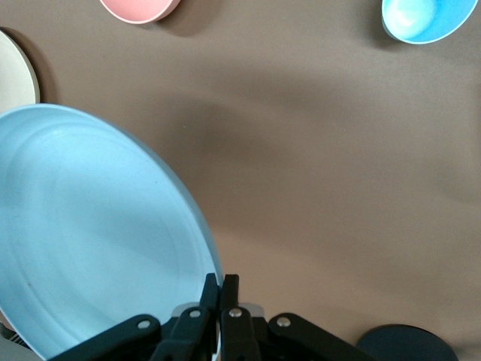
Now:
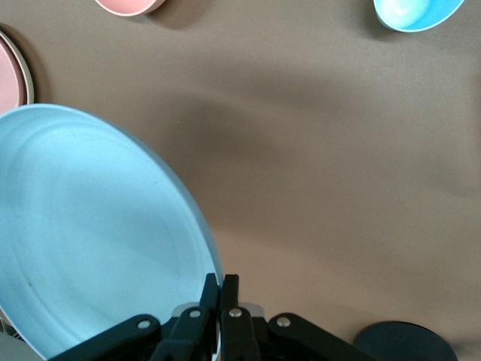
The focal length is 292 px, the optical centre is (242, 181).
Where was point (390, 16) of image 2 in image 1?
[396, 26]
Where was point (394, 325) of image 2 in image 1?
[397, 328]
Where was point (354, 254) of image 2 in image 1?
[358, 258]
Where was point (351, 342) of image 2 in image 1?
[353, 344]
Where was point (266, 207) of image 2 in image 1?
[271, 212]
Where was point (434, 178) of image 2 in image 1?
[437, 184]
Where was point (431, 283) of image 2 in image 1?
[433, 287]
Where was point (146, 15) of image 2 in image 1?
[156, 22]
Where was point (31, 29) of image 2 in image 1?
[38, 34]
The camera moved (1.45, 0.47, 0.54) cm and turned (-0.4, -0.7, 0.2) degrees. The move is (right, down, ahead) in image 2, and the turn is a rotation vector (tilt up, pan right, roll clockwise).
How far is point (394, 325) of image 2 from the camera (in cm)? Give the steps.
In image 1: (397, 328)
Lens distortion: small
With the camera's turn undone = (397, 328) rotated by (0.4, 0.7, -0.2) degrees = (402, 326)
Shift in x = 402 - 394 = 8 px, too small to triangulate
Depth: about 45.8 cm
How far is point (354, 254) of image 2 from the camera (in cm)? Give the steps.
In image 1: (358, 258)
Lens distortion: small
With the camera's turn undone = (358, 258) rotated by (0.4, 0.7, -0.2) degrees = (362, 256)
Shift in x = 362 - 354 = 8 px, too small to triangulate
Depth: about 44.8 cm
